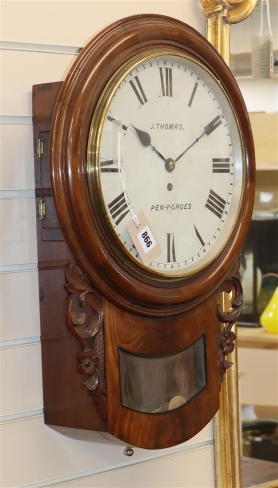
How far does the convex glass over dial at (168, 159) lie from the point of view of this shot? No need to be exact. 1.4 m
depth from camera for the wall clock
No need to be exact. 1.3 m
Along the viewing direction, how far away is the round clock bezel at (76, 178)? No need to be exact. 1.3 m
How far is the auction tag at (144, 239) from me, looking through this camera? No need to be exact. 1.3 m
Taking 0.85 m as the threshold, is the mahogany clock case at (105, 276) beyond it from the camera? Yes
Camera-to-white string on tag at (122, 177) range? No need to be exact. 1.3 m
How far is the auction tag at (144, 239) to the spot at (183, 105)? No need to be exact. 0.2 m
